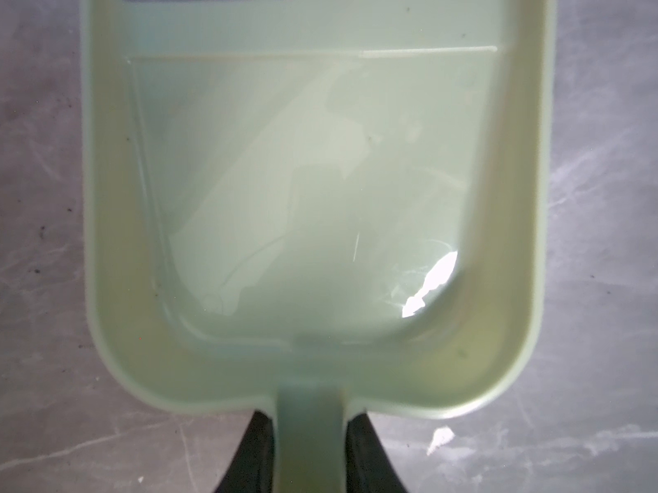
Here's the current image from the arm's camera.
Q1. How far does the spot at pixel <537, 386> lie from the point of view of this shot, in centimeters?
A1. 10.9cm

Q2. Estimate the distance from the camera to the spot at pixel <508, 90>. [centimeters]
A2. 9.0cm

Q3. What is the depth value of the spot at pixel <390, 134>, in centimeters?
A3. 9.0cm

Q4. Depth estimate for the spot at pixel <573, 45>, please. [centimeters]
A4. 8.8cm

